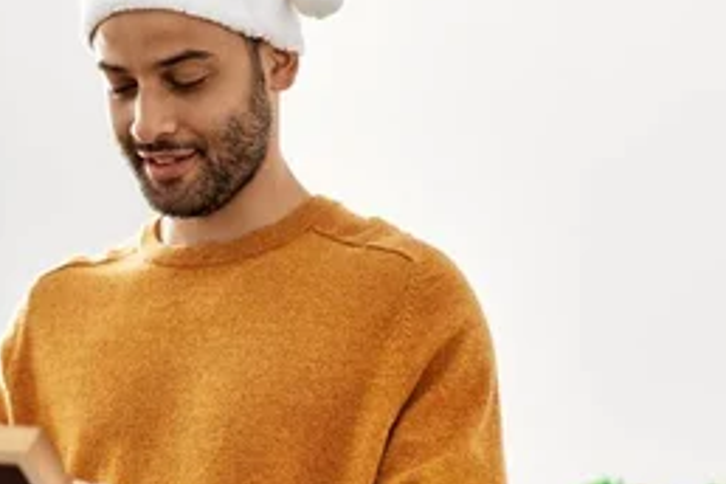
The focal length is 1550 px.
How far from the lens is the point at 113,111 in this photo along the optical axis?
1263 mm

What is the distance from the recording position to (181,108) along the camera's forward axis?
4.04 ft

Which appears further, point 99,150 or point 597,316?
point 99,150

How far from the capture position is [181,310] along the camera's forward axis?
4.17 feet

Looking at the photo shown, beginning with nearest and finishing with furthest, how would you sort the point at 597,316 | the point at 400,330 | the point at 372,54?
the point at 400,330
the point at 597,316
the point at 372,54

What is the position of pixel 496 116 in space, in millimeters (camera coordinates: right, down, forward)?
(214, -202, 2584)

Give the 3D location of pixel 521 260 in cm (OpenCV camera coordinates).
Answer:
(25, 3, 253)

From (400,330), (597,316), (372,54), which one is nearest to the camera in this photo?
(400,330)

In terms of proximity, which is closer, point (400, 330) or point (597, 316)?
point (400, 330)

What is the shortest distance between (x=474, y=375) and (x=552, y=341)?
4.33 feet

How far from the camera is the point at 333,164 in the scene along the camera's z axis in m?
2.94

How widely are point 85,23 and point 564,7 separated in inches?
51.0

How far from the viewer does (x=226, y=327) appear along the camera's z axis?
4.08 ft

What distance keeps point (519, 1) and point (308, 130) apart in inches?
23.3

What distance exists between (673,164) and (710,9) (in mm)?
219

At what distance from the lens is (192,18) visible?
1.25 meters

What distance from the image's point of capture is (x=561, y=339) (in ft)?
8.11

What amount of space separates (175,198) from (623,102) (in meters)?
1.26

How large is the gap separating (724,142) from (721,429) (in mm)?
397

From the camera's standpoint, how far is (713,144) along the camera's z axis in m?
2.24

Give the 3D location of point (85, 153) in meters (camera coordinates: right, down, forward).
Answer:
(-0.58, -0.19, 3.23)

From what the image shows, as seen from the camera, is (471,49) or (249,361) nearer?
(249,361)

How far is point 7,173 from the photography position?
3099mm
